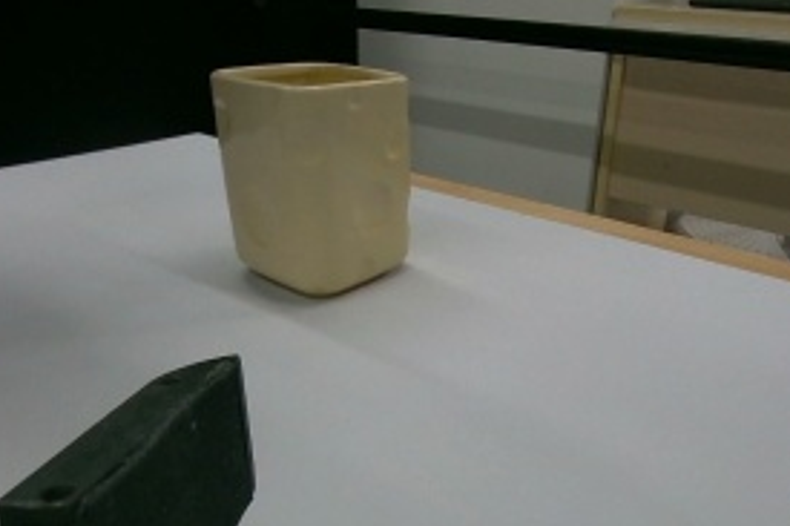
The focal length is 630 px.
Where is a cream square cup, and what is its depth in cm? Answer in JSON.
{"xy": [308, 116], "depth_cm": 28.7}
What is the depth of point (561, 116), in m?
1.495
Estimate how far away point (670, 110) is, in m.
1.388
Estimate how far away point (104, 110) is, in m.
0.946
